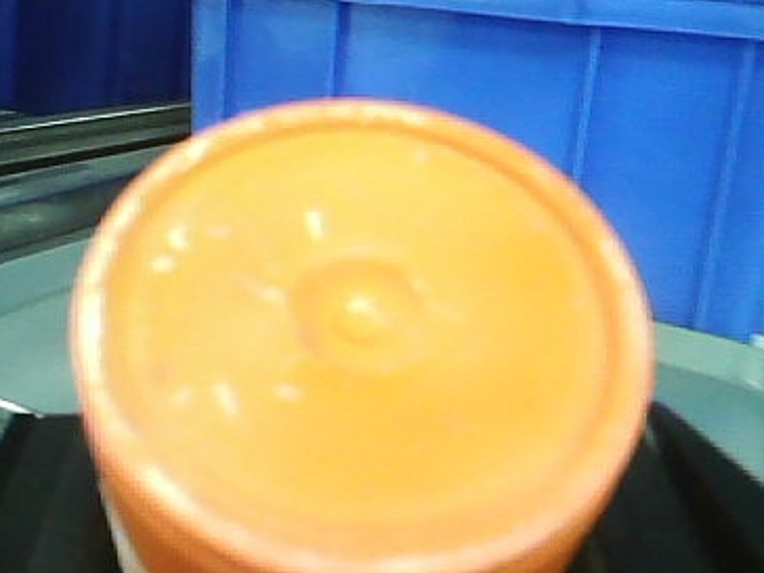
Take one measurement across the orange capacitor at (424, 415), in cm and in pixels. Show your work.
Actual span ~ 4.5 cm
Endpoints: (82, 415), (645, 415)
Span in the image = 645 - 82 = 563 px
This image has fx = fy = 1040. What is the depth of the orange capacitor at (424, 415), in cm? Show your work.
Depth = focal length * actual span / span in the image = 1040 * 4.5 / 563 = 8.3 cm
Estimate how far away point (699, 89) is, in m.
0.457
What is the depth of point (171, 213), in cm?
9.4
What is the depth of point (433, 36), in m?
0.509
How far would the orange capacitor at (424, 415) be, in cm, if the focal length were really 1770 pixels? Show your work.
Depth = focal length * actual span / span in the image = 1770 * 4.5 / 563 = 14.1 cm
